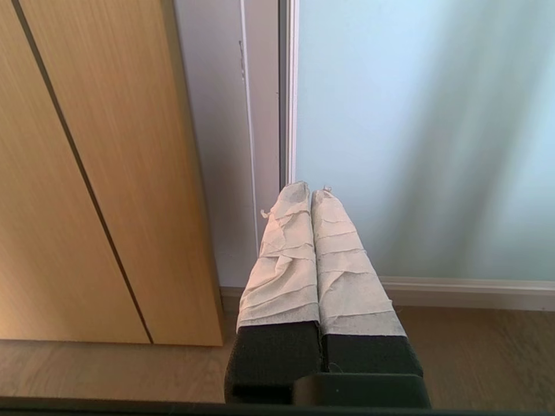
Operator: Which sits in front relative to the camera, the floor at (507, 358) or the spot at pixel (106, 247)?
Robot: the spot at pixel (106, 247)
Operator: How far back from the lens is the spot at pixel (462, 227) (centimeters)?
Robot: ~77 cm
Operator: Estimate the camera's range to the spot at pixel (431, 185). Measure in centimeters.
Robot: ~70 cm
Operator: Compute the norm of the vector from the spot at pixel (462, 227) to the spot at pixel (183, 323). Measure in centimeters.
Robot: ~58 cm
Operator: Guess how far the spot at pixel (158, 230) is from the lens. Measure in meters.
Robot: ~0.56 m
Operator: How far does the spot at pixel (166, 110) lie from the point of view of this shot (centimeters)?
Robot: ~44 cm
